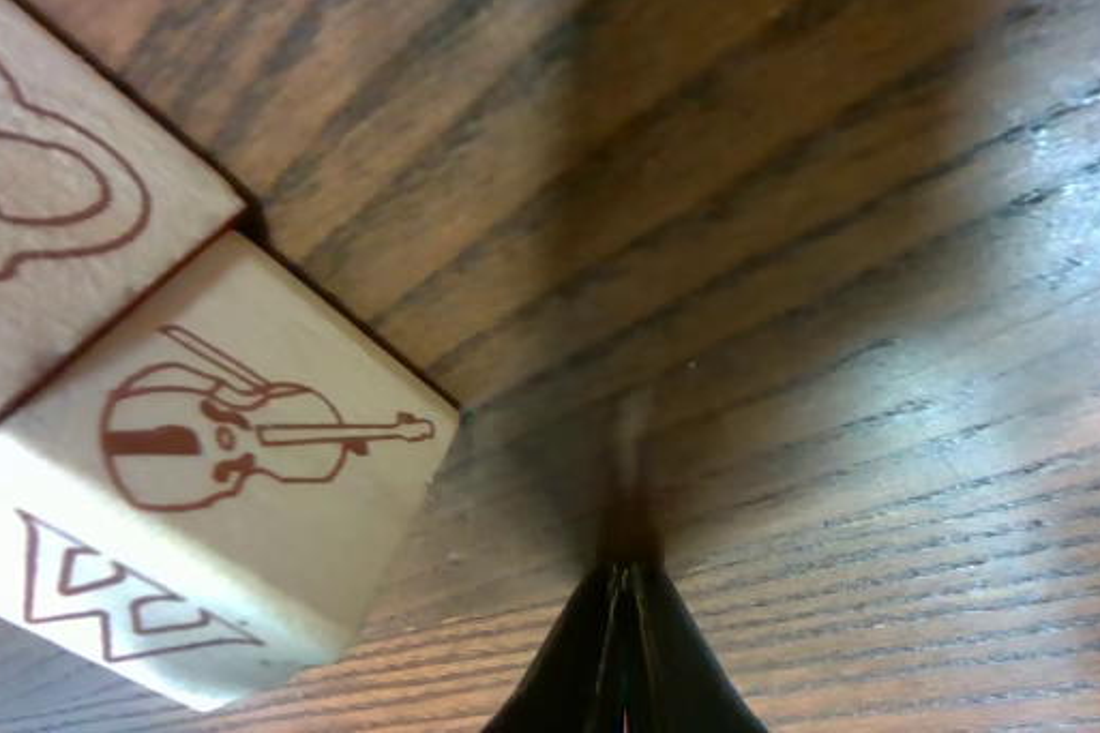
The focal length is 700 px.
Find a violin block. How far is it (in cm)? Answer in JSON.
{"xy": [181, 506], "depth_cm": 5.6}
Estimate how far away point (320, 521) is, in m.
0.06
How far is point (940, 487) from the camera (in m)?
0.08
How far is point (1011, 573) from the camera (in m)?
0.09
